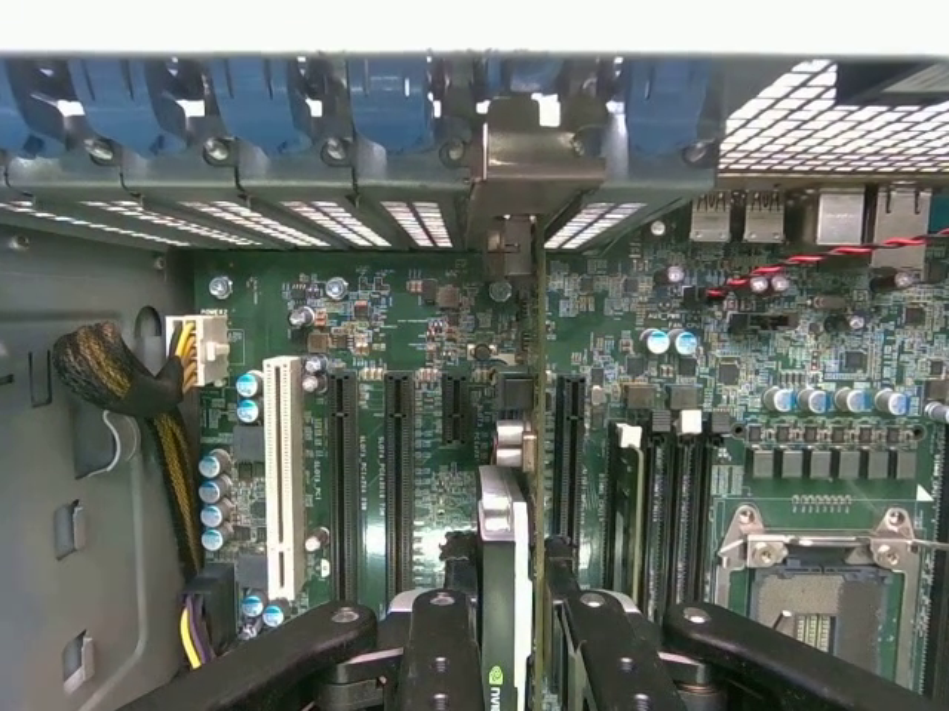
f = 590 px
1. From this photo, how wide is the white connector?
1.3 centimetres.
2. How long is the white connector please?
8.7 centimetres.
3. How much distance separates the camera from the white connector?
20.5 centimetres.
4. How far is it from the white connector at (283, 474) over to the gpu at (504, 520)?
10.4 centimetres.
5. From this vantage point, how far off is the silver processor socket?
21.7 centimetres.
